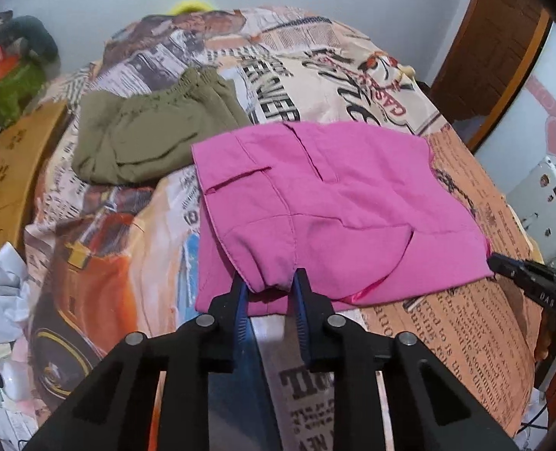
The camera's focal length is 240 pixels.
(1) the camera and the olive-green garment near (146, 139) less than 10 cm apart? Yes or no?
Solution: No.
